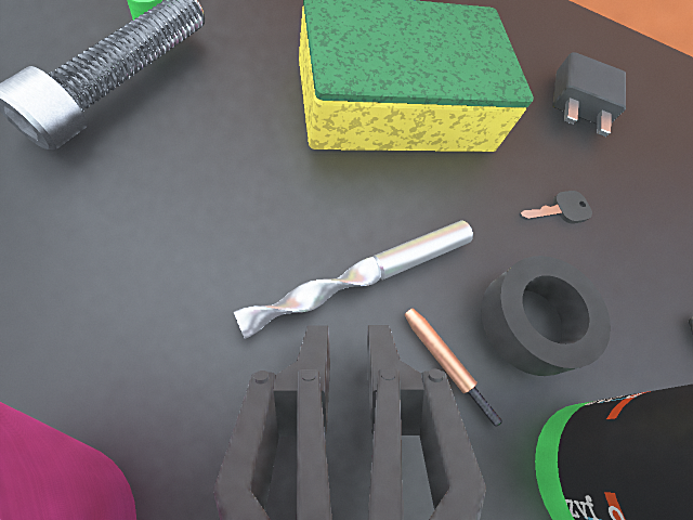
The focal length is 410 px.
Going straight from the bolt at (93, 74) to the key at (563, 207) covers 250mm.
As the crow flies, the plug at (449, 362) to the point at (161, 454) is 118mm.
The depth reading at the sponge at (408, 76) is 199mm.
